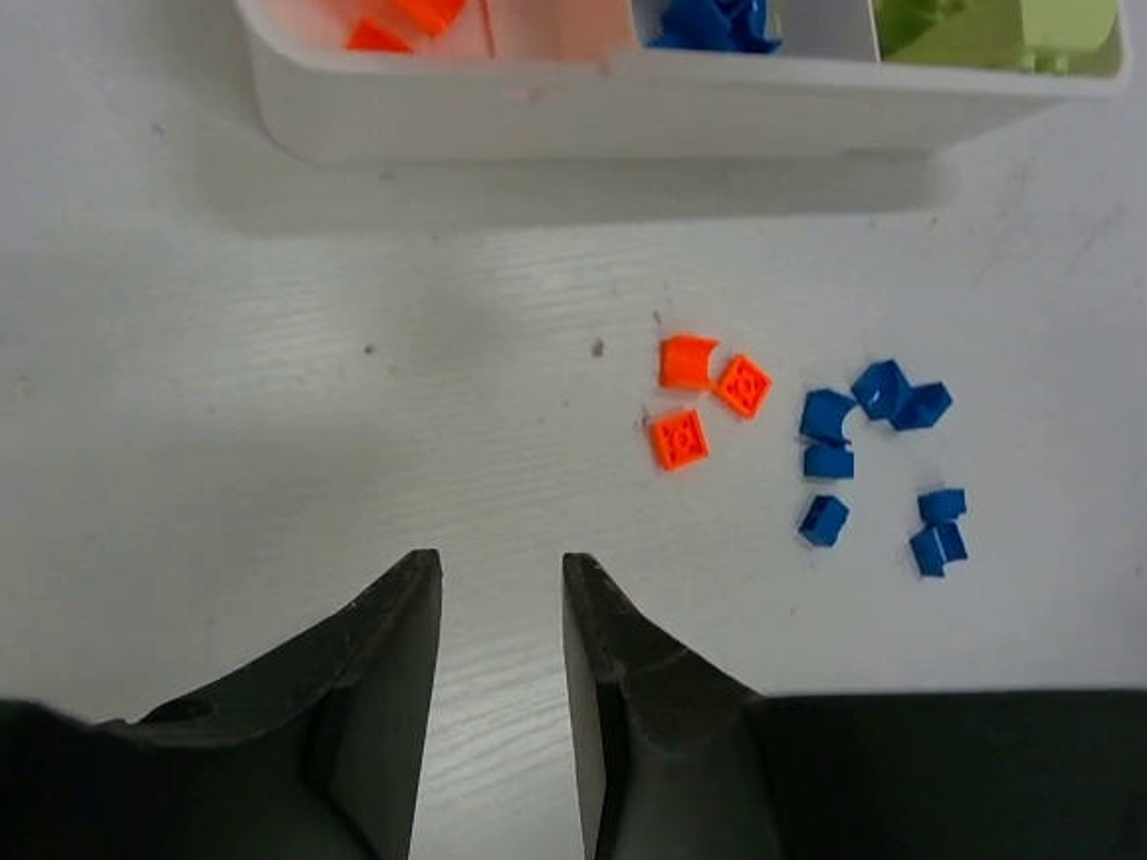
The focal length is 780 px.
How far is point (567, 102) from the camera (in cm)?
18.4
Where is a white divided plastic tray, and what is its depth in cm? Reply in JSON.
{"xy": [821, 98], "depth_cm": 20.6}
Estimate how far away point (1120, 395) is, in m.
0.345
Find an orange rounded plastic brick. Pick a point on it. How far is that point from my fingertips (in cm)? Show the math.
Where the fingertips would meet: pixel (511, 569), depth ≈ 14.9 cm
Orange rounded plastic brick: pixel (680, 442), depth ≈ 24.8 cm
Ahead = object depth − fingertip depth = 24.8 − 14.9 = 9.9 cm
Right of the fingertips ≈ 5.0 cm
Down from the fingertips ≈ -3.0 cm
Total distance = √(ahead² + right² + down²) = √(9.9² + 5.0² + (-3.0)²) = 11.5 cm
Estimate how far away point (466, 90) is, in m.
0.167
